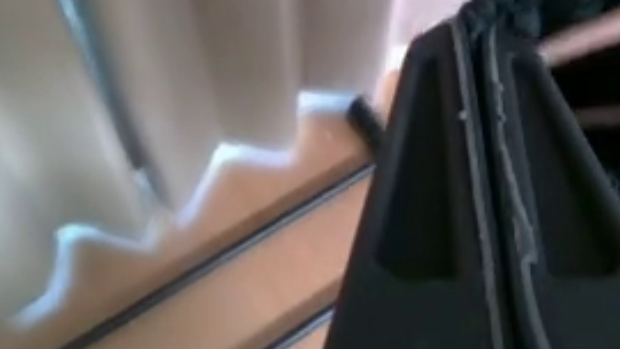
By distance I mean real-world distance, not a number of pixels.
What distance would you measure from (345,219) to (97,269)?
39.4cm

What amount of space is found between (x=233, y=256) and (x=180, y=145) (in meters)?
0.216

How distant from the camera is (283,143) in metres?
1.294

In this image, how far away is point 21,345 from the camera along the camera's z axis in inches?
47.31

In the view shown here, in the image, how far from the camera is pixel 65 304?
48.32 inches

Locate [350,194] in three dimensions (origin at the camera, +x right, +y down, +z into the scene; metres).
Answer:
(0.072, 0.032, 1.296)

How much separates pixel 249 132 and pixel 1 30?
0.543m

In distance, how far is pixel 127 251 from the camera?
49.66 inches

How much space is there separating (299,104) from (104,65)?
486 millimetres

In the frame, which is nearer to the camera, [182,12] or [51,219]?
[182,12]

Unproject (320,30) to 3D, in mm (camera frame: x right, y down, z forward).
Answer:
(18, -224, 1164)

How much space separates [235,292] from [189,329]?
0.280ft

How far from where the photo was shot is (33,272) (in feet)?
3.914

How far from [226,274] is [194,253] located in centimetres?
6.3

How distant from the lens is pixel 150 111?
0.978m

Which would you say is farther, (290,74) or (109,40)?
(290,74)

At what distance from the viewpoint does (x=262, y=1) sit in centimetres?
93.9

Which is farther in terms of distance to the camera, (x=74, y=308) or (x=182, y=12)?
(x=74, y=308)

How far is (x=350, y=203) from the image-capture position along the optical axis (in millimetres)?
1285

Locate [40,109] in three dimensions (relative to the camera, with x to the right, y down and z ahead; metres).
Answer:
(-0.304, -0.078, 0.905)

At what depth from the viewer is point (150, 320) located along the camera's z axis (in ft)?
3.985
